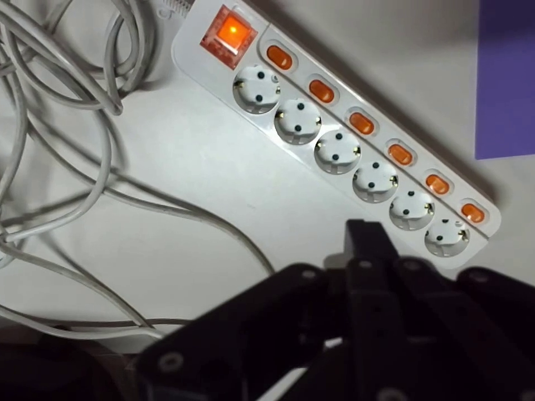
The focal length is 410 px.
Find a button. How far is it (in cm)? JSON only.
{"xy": [281, 59], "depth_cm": 32.0}
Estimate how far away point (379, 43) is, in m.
0.343
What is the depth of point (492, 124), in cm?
35.9
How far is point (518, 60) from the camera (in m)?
0.336
